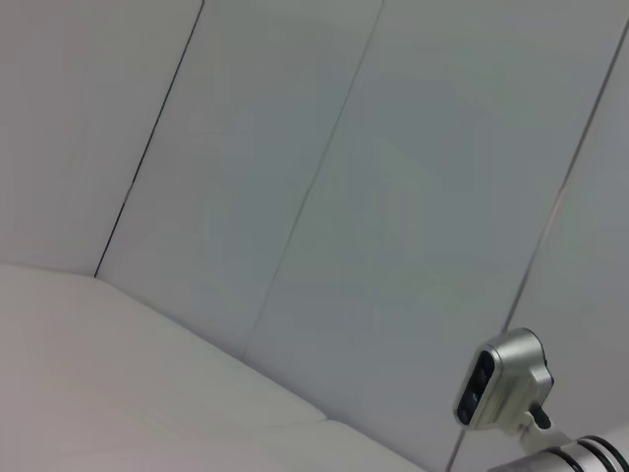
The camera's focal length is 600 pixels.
Less than 620 millimeters from the camera: is that where pixel (202, 364) is? Answer in JSON.

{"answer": false}

What is the depth value of pixel (89, 436)? Measure in millimetres. Answer in JSON.

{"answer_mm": 535}

Where along the depth axis is pixel (89, 89), counting from the camera? Measure in millimetres. Answer in JSON.

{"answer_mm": 1054}

Guess how far pixel (185, 236) is from the lens. Measure in millimetres. Answer in JSON.

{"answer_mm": 1123}

What's the 3D distance pixel (176, 436) to pixel (168, 112)? Measure in millimetres. Answer in JSON.

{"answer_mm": 756}

